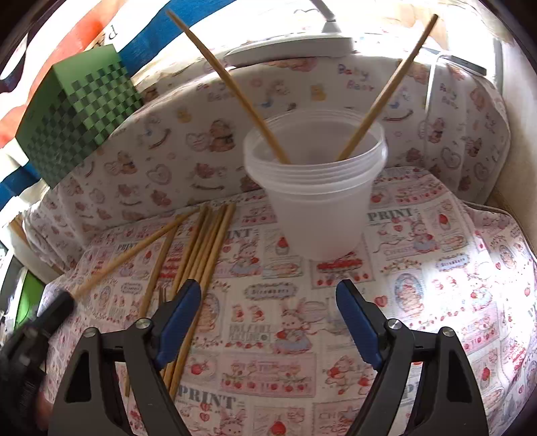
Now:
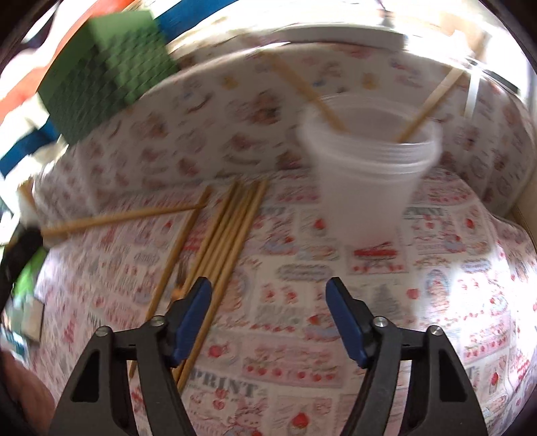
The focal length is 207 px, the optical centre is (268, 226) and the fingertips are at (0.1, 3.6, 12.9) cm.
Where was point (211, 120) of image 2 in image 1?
[173, 154]
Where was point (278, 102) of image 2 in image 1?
[230, 129]
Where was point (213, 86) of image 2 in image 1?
[171, 120]
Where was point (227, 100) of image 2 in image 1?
[184, 133]
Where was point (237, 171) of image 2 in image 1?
[205, 198]
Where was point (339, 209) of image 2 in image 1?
[293, 229]
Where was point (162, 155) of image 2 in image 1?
[135, 190]
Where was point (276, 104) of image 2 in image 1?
[230, 131]
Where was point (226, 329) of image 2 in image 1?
[204, 348]
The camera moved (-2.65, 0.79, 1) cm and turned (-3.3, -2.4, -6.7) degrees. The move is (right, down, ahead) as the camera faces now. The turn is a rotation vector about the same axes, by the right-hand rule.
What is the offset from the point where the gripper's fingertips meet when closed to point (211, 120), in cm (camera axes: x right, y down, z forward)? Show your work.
Match in image 1: (173, 154)
Lens distortion: too large to triangulate
Depth by eye ≈ 19.6 cm
Right of the camera ≈ -6.2 cm
Down from the camera ≈ -11.5 cm
Offset = (right, down, depth) − fingertips = (-6.2, -11.5, 19.6) − (0.1, 3.6, 12.9) = (-6.3, -15.1, 6.7) cm
Is that point where the fingertips would close? no
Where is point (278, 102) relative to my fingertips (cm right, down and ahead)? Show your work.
Match in image 1: (230, 129)
Lens distortion: too large to triangulate
Depth by eye ≈ 17.5 cm
Right of the camera ≈ 0.9 cm
Down from the camera ≈ -12.1 cm
Offset = (right, down, depth) − fingertips = (0.9, -12.1, 17.5) − (0.1, 3.6, 12.9) = (0.8, -15.7, 4.6) cm
Is that point where the fingertips would close? no
